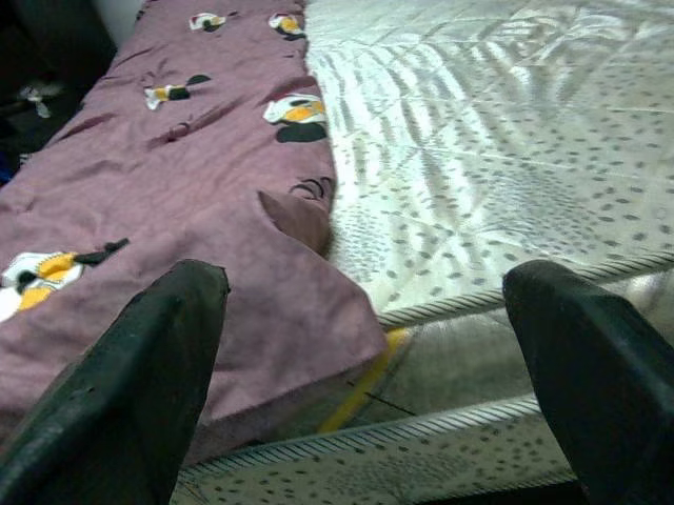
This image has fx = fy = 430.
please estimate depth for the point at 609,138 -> 0.360 meters
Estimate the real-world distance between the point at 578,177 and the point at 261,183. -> 0.266 meters
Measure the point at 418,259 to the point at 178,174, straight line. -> 0.301 meters
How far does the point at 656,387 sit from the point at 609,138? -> 0.373 meters
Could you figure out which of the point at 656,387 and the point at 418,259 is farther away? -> the point at 418,259
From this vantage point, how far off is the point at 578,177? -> 0.333 meters
